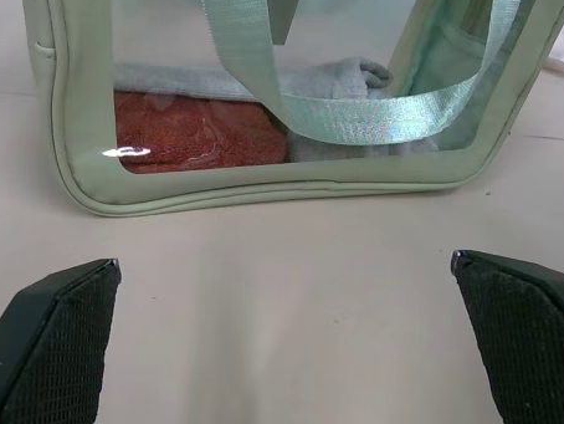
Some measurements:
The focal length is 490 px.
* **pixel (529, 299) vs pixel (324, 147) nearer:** Pixel (529, 299).
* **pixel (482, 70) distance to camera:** 0.253 metres.
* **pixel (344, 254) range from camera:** 0.236 metres.
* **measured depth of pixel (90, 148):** 0.212 metres.
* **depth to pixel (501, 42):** 0.251 metres.
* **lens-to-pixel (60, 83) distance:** 0.192 metres.
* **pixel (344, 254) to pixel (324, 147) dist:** 0.063 metres.
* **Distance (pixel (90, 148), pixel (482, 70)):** 0.192 metres.
